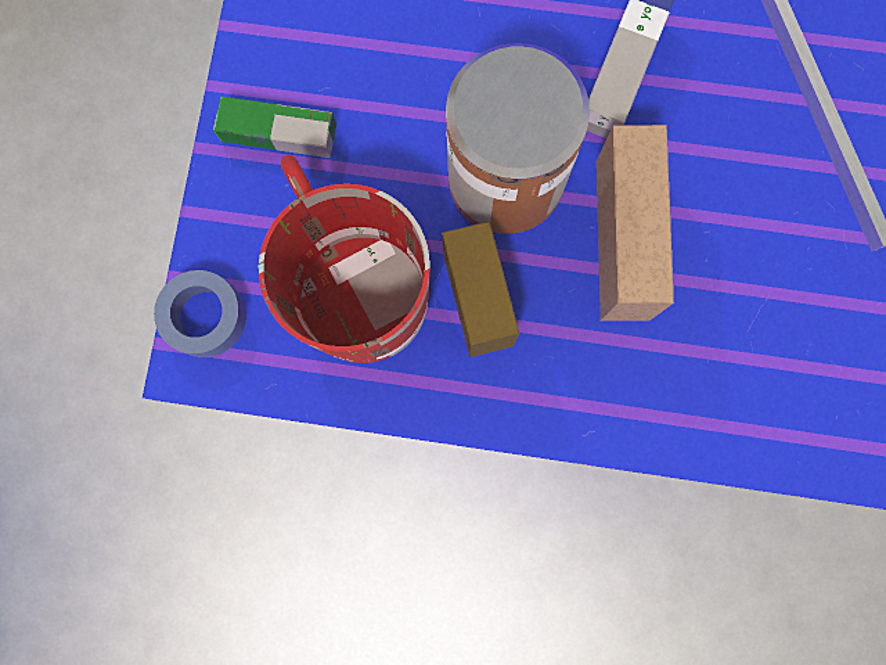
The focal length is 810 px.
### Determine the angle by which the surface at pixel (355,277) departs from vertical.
around 90 degrees

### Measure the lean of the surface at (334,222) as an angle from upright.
around 3 degrees

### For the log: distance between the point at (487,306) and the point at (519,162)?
around 8.5 centimetres

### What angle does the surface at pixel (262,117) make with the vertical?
around 90 degrees

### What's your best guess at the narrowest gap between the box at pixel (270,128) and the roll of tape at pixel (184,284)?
around 9.0 centimetres

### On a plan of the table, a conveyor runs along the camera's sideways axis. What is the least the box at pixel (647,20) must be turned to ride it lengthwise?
around 67 degrees

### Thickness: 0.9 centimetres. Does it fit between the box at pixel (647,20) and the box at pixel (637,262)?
yes

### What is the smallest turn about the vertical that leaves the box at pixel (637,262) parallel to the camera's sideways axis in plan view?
around 90 degrees

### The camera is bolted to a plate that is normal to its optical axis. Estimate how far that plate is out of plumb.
around 81 degrees

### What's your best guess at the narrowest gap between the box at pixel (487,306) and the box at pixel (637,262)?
around 5.7 centimetres

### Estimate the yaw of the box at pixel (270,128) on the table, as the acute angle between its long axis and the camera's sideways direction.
around 9 degrees

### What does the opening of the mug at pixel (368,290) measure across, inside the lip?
around 8.5 centimetres

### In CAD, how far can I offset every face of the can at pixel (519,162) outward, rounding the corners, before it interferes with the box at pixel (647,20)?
around 2.2 centimetres

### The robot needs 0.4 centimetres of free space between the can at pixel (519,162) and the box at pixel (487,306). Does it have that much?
yes

